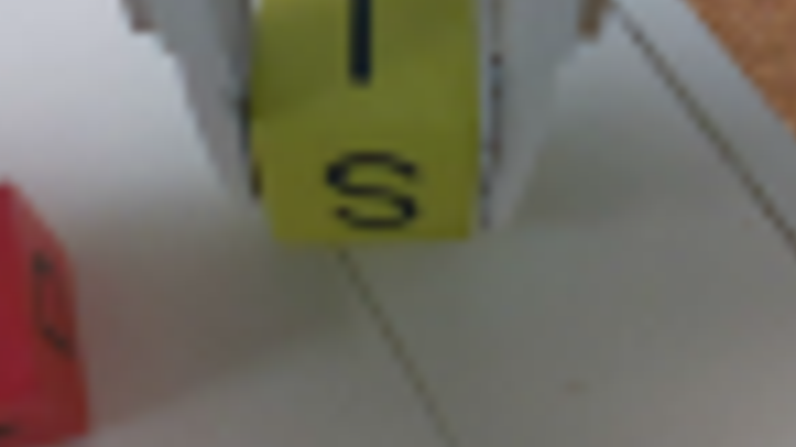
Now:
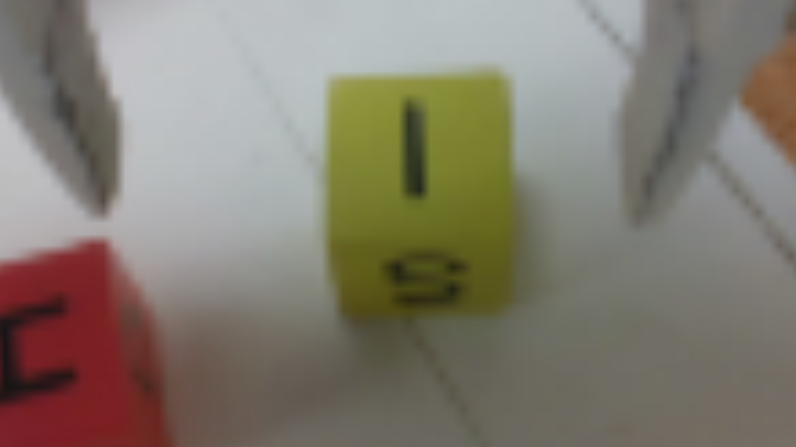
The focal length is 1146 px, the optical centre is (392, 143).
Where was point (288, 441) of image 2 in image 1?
[217, 399]
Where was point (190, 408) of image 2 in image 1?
[108, 363]
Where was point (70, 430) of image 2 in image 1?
out of view
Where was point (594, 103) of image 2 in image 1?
hidden
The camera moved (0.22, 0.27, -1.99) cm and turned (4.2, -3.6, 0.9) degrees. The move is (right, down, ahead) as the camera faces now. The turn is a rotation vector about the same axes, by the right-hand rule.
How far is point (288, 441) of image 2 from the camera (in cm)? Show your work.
Match in image 1: (217, 399)
Lens distortion: small
With the camera's turn undone = (217, 399) rotated by (-4.2, 3.6, -0.9) degrees = (292, 489)
Disparity in y = 489 - 441 = 48 px
Pixels from centre = 489 - 143 = 346 px
Depth = (focal length * move down - pixels from centre * move ahead) / disparity = (1146 * 0.27 - 346 * (-1.99)) / 48 = (309.42 - (-688.54)) / 48 = 997.96 / 48 = 20.8 cm
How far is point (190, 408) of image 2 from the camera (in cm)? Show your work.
Match in image 1: (108, 363)
Lens distortion: small
With the camera's turn undone = (108, 363) rotated by (-4.2, 3.6, -0.9) degrees = (183, 452)
Disparity in y = 452 - 408 = 44 px
Pixels from centre = 452 - 143 = 309 px
Depth = (focal length * move down - pixels from centre * move ahead) / disparity = (1146 * 0.27 - 309 * (-1.99)) / 44 = (309.42 - (-614.91)) / 44 = 924.33 / 44 = 21.0 cm
